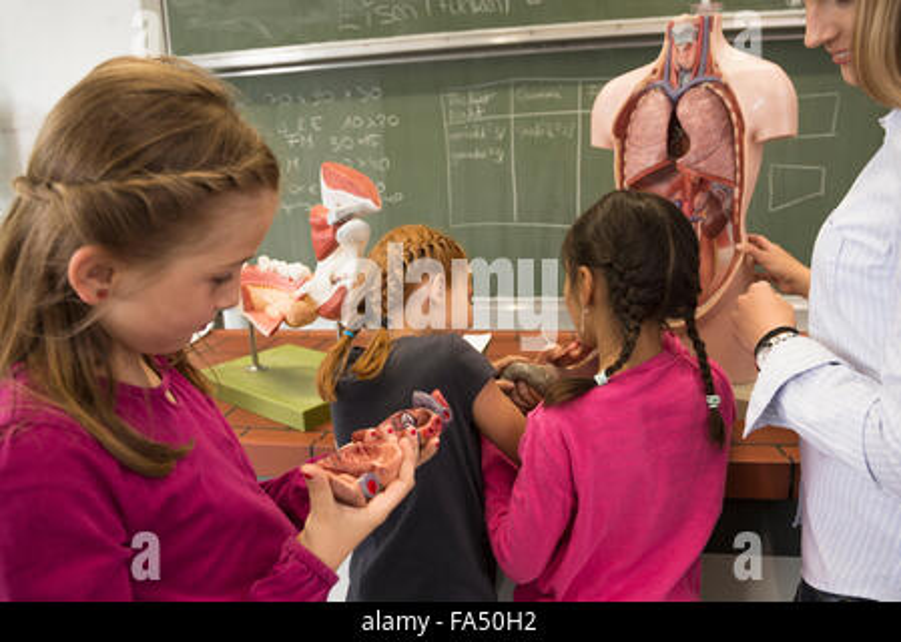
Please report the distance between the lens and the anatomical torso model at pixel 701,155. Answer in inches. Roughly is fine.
~63in
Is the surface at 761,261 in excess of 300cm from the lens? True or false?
false
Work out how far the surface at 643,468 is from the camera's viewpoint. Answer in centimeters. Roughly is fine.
~134cm
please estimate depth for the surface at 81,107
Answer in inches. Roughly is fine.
~38in
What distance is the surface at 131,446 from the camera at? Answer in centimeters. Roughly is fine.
~99cm
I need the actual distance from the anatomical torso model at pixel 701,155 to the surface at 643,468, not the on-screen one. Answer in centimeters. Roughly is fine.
~62cm
